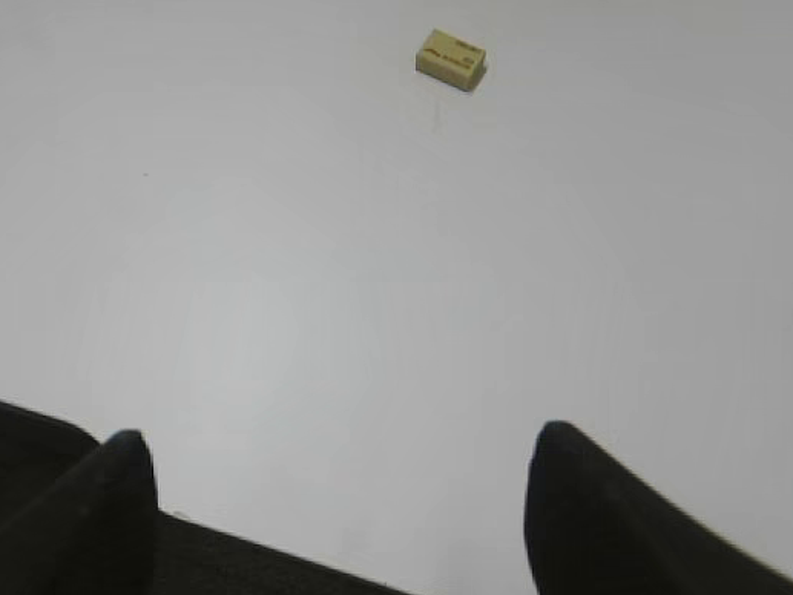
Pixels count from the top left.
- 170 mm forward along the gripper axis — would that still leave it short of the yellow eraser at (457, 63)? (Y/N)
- Y
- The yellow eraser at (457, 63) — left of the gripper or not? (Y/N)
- N
